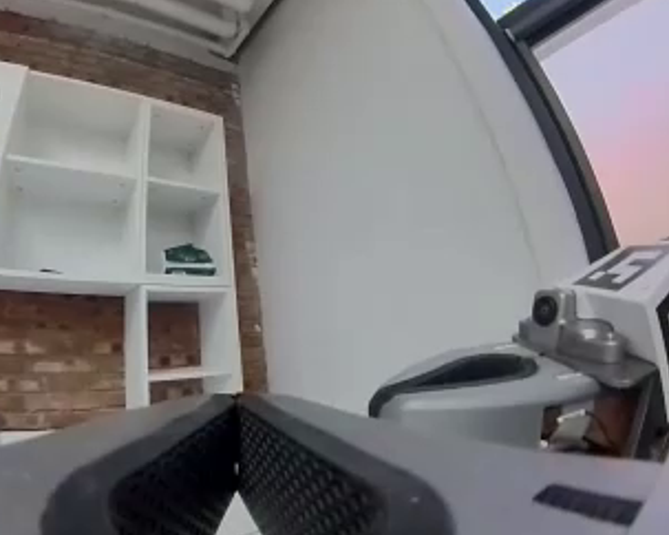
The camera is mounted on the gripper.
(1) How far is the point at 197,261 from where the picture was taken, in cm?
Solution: About 98 cm.
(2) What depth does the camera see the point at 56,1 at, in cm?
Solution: Depth: 85 cm.
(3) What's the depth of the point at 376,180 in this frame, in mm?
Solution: Around 1089 mm.
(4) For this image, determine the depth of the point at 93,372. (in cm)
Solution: It's about 92 cm away.
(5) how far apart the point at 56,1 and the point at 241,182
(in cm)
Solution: That's roughly 128 cm.
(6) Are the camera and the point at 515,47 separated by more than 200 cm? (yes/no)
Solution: No
